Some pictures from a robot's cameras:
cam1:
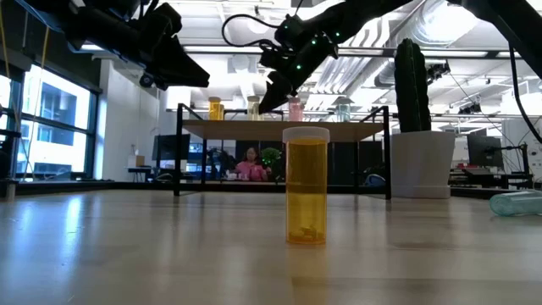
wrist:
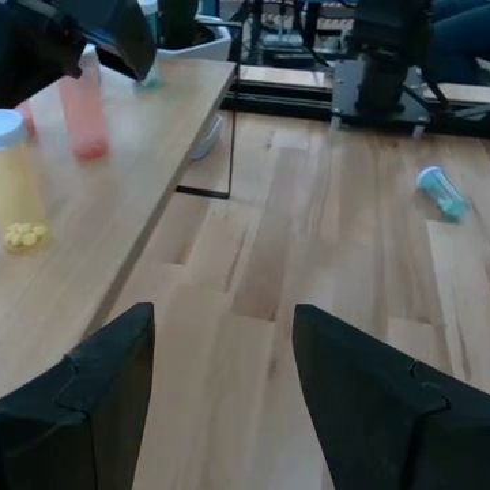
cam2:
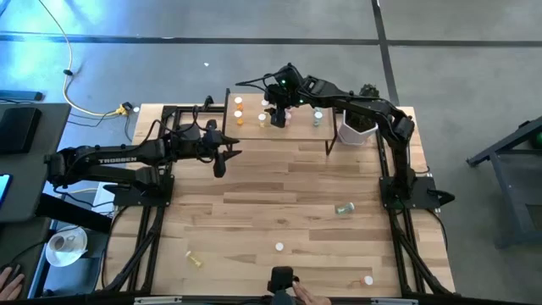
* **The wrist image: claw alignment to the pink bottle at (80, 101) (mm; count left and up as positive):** [+74, +49]
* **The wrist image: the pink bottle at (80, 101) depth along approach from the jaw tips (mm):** 168
